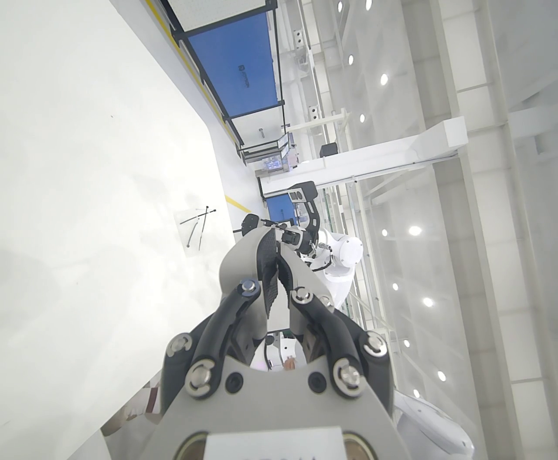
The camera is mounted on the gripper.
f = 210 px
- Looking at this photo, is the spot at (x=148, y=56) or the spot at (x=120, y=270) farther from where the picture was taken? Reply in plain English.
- Of the spot at (x=148, y=56) and the spot at (x=120, y=270), the more remote from the camera is the spot at (x=148, y=56).
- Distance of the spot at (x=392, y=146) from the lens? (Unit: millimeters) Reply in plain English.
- Measured from the camera, the spot at (x=392, y=146) is 2494 mm away.
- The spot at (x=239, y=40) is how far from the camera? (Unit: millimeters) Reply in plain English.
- Seen from the camera, the spot at (x=239, y=40) lies at a depth of 1734 mm.
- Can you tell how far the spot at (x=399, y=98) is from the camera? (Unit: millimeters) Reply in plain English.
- The camera sees the spot at (x=399, y=98) at a depth of 2705 mm.
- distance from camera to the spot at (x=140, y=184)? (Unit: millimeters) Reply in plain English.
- By my estimate, the spot at (x=140, y=184) is 320 mm from the camera.
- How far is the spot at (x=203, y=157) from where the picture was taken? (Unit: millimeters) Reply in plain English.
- From where the picture was taken, the spot at (x=203, y=157) is about 587 mm away.
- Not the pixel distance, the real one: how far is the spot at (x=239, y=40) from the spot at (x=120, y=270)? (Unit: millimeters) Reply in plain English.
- distance from the spot at (x=239, y=40) to the spot at (x=120, y=270) is roughly 2355 mm
